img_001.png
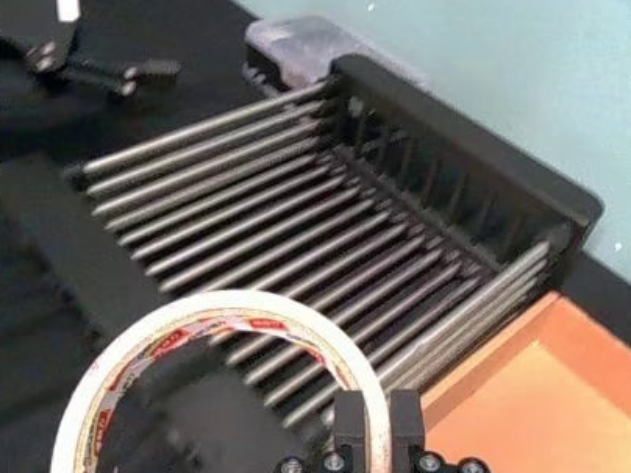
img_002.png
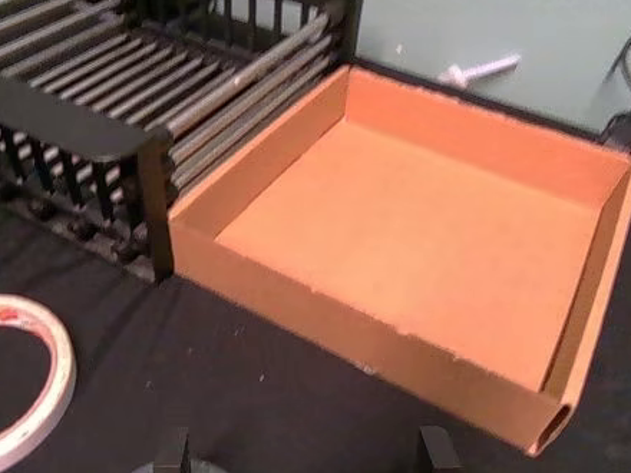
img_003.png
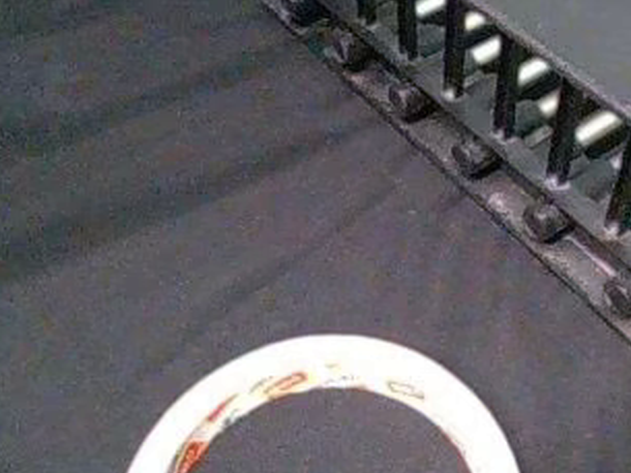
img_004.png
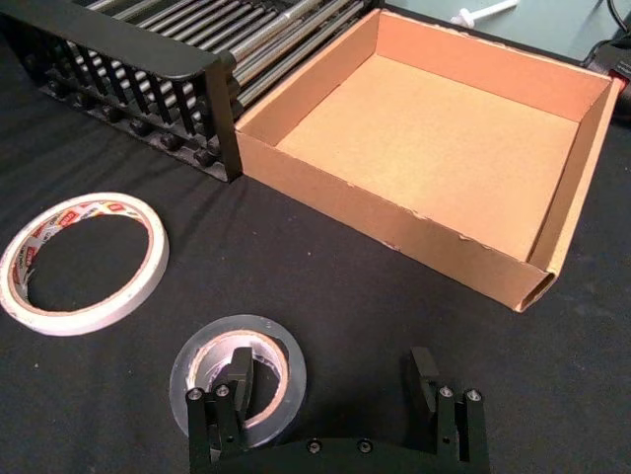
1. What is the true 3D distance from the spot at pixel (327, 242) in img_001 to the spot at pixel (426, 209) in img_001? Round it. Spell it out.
three inches
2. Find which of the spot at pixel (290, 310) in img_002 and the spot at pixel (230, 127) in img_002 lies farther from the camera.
the spot at pixel (230, 127) in img_002
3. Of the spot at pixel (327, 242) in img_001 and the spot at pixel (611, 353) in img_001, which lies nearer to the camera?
the spot at pixel (611, 353) in img_001
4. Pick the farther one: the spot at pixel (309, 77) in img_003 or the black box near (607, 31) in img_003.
the spot at pixel (309, 77) in img_003
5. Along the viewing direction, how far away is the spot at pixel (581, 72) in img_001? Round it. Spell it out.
sixteen inches
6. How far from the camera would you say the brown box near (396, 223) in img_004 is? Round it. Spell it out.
nine inches
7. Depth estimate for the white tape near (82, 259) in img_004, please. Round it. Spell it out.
nine inches
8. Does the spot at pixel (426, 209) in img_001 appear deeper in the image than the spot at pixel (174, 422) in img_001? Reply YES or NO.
YES
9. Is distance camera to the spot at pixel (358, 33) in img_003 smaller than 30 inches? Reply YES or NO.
YES
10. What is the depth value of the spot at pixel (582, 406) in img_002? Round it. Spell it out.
ten inches
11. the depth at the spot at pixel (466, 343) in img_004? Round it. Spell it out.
eight inches
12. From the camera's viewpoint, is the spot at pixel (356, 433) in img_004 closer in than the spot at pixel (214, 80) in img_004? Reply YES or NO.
YES
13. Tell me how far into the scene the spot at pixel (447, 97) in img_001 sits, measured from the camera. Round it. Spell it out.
twenty-one inches
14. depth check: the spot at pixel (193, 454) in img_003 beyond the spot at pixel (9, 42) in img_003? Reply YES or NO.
NO
